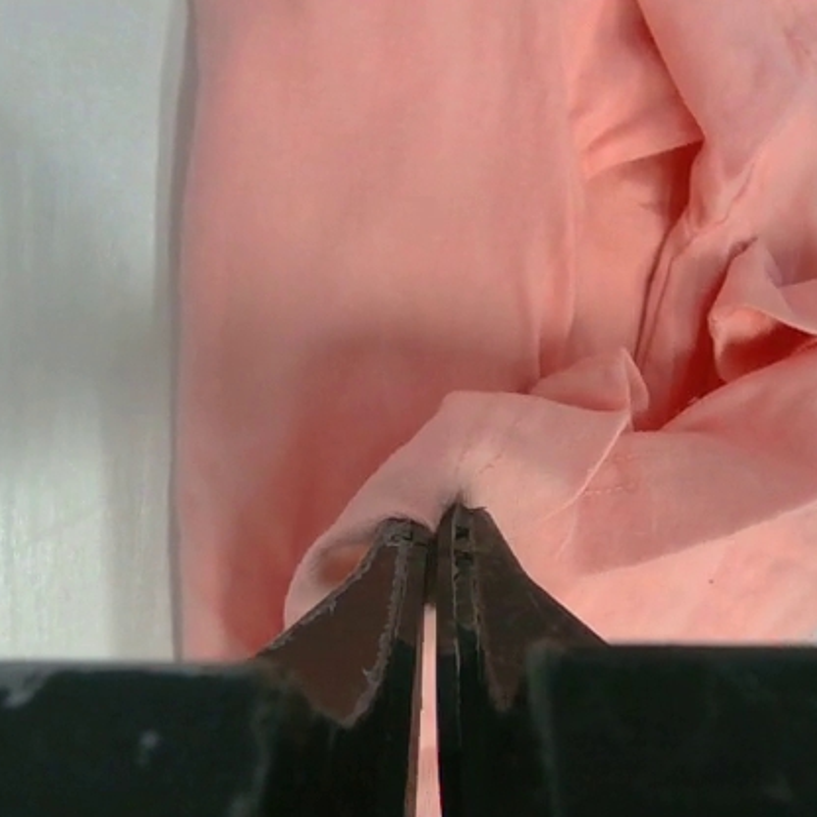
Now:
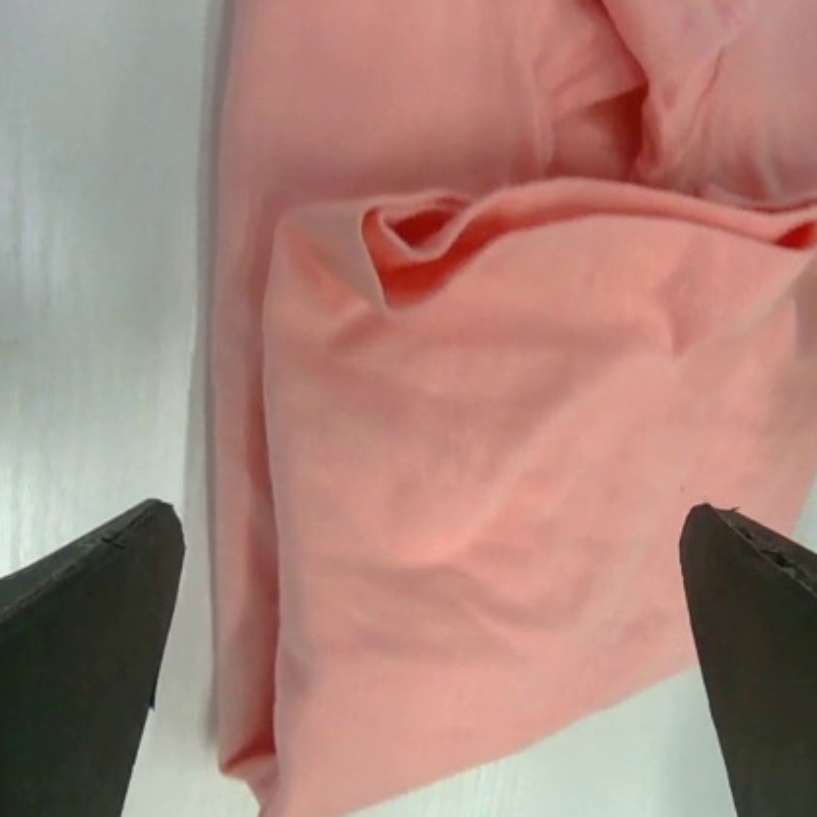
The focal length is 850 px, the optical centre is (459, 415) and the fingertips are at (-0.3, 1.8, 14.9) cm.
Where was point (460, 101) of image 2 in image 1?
[481, 171]
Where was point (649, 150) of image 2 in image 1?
[697, 211]
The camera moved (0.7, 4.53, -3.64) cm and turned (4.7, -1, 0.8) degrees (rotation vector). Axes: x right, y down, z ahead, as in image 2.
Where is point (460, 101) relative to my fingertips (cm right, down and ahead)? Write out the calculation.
Same point in image 1: (481, 171)
Lens distortion: small
With the camera's turn undone = (481, 171) rotated by (-4.7, 1, -0.8) degrees = (492, 244)
Shift in y = 244 - 101 = 143 px
Pixels from centre = 244 - 415 = -171 px
Depth = (focal length · move down - pixels from centre · move ahead) / shift = (850 · 4.53 - (-171) · (-3.64)) / 143 = (3850.5 - 622.44) / 143 = 3228.06 / 143 = 22.6 cm
Right of the camera = (x - centre x) · depth / focal length = (460 - 459) · 22.6 / 850 = 0.0 cm
Down from the camera = (y - centre y) · depth / focal length = (101 - 415) · 22.6 / 850 = -8.3 cm
Offset = (right, down, depth) - fingertips = (0.0, -8.3, 22.6) - (-0.3, 1.8, 14.9) = (0.3, -10.1, 7.7) cm
Between the fingers? no
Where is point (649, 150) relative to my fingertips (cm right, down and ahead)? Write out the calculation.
Same point in image 1: (697, 211)
Lens distortion: small
With the camera's turn undone = (697, 211) rotated by (-4.7, 1, -0.8) degrees = (707, 279)
Shift in y = 279 - 150 = 129 px
Pixels from centre = 279 - 415 = -136 px
Depth = (focal length · move down - pixels from centre · move ahead) / shift = (850 · 4.53 - (-136) · (-3.64)) / 129 = (3850.5 - 495.04) / 129 = 3355.46 / 129 = 26.0 cm
Right of the camera = (x - centre x) · depth / focal length = (649 - 459) · 26.0 / 850 = 5.8 cm
Down from the camera = (y - centre y) · depth / focal length = (150 - 415) · 26.0 / 850 = -8.1 cm
Offset = (right, down, depth) - fingertips = (5.8, -8.1, 26.0) - (-0.3, 1.8, 14.9) = (6.1, -9.9, 11.1) cm
Between the fingers? no
